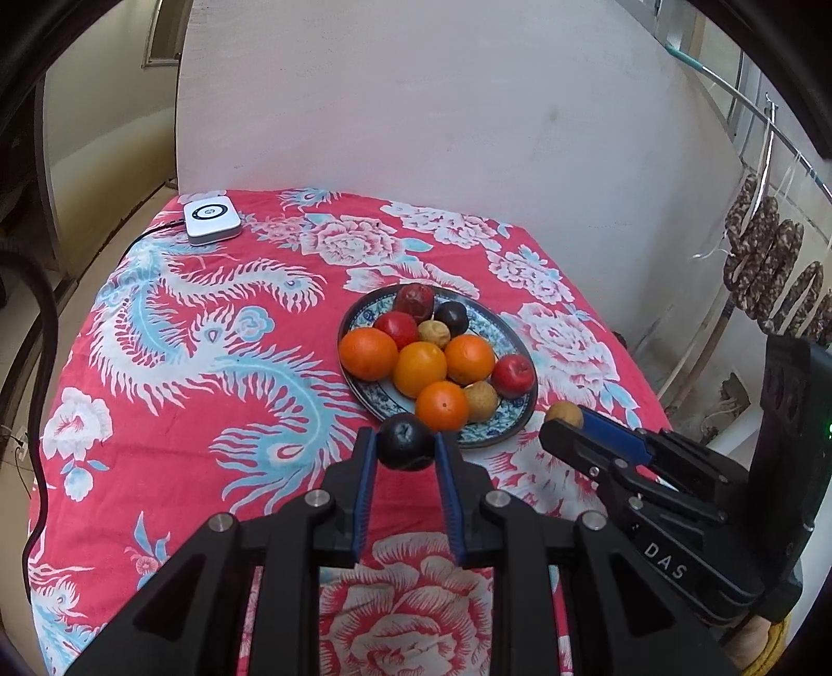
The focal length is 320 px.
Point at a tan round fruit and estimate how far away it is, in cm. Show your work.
Pixel: (483, 400)
Edge pixels: (478, 381), (485, 420)
Apparent size = √((485 - 478)² + (420 - 381)²) = 40 px
Real size ≈ 2.4 cm
Distance from the camera = focal length · real size / apparent size = 320 · 2.4 / 40 = 19.2 cm
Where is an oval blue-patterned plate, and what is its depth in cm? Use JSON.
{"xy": [382, 400], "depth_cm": 19.2}
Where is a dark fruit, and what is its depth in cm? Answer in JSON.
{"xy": [405, 440], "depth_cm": 11.7}
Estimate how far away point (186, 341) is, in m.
0.186
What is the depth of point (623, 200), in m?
0.472
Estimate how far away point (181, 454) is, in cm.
13.8
